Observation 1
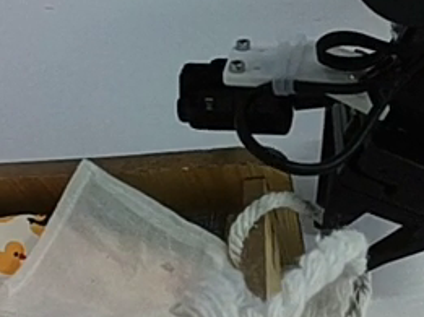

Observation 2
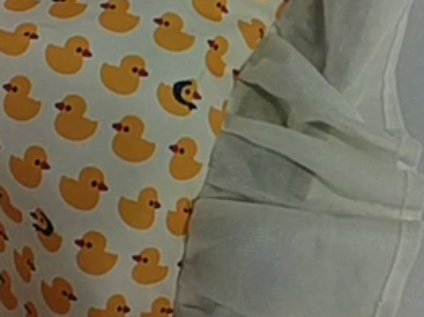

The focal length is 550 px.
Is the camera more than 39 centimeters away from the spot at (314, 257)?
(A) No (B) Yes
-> A
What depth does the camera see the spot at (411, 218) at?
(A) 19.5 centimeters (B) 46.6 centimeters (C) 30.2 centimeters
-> A
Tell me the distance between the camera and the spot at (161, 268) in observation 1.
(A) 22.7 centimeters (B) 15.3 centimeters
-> A
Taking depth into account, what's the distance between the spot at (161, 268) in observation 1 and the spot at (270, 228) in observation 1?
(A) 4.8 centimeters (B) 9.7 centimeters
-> A
